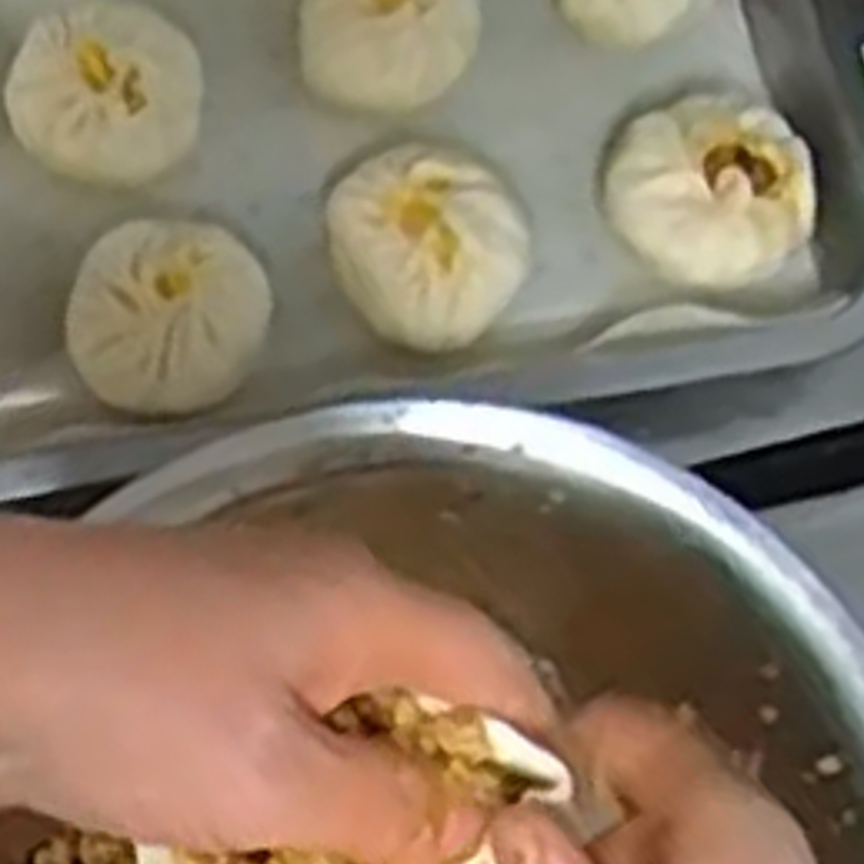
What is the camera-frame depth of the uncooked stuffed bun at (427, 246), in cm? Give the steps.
Opposite edges: (426, 143), (426, 351)
True size across the line of sight ≈ 6.6 cm
Size in the image = 351 - 143 = 208 px
Focal length ≈ 1980 px
Distance = focal length · true size / size in the image = 1980 · 6.6 / 208 = 62.8 cm
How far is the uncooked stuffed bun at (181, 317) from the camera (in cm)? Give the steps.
Opposite edges: (65, 315), (271, 315)
True size across the line of sight ≈ 6.5 cm
Size in the image = 271 - 65 = 206 px
Distance = focal length · true size / size in the image = 1980 · 6.5 / 206 = 62.5 cm
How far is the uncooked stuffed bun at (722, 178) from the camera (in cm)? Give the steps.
Opposite edges: (603, 190), (815, 190)
True size across the line of sight ≈ 6.8 cm
Size in the image = 815 - 603 = 212 px
Distance = focal length · true size / size in the image = 1980 · 6.8 / 212 = 63.5 cm
